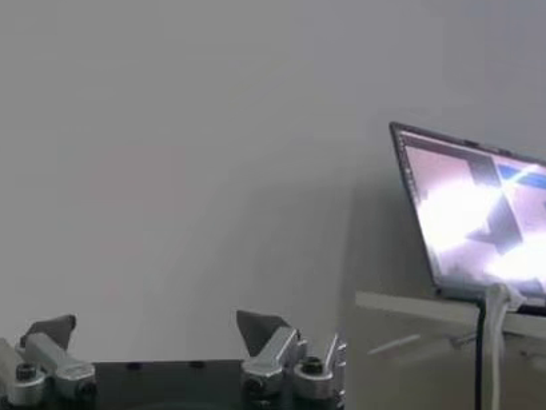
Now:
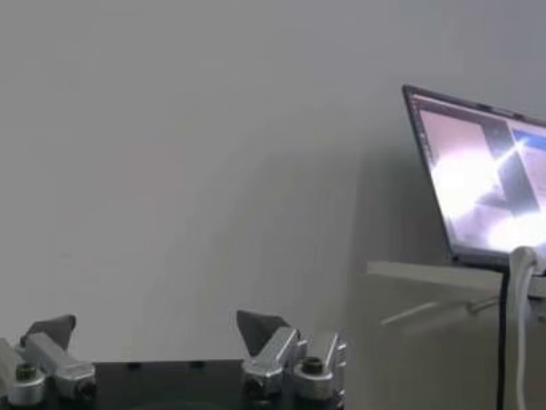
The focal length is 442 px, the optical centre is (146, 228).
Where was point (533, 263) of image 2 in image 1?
[507, 300]
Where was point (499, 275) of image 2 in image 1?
[477, 311]
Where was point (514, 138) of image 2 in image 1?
[500, 173]
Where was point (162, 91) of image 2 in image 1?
[157, 125]
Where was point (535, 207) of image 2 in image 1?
[520, 242]
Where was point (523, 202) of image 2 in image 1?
[508, 237]
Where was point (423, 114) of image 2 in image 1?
[409, 150]
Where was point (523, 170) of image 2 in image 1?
[509, 205]
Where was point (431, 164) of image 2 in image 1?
[416, 198]
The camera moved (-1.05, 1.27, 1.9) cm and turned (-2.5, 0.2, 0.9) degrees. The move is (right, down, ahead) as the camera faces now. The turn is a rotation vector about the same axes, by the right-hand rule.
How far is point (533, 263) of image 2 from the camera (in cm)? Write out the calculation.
Match in image 1: (507, 300)
Lens distortion: too large to triangulate
Estimated depth ~ 38.2 cm
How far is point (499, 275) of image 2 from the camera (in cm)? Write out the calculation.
Match in image 1: (477, 311)
Lens distortion: too large to triangulate
Estimated depth ~ 41.7 cm
